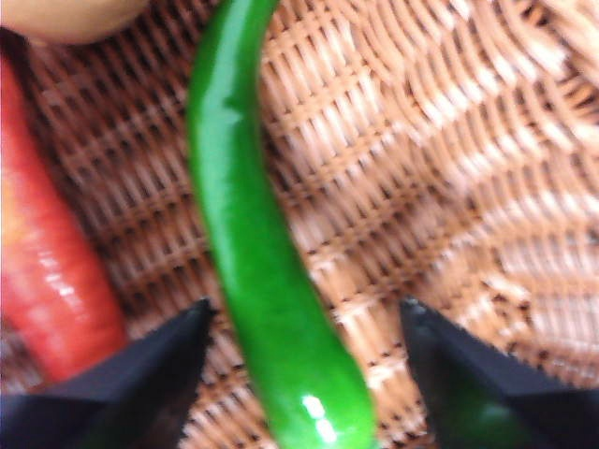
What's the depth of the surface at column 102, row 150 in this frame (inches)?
~5.3 inches.
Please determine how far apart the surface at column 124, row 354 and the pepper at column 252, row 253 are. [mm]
~39 millimeters.
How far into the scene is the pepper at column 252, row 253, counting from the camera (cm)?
~11.5 centimeters.
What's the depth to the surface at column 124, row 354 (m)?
~0.094 meters.
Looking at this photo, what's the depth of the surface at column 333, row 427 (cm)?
~11.4 centimeters.
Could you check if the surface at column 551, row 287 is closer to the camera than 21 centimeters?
Yes.
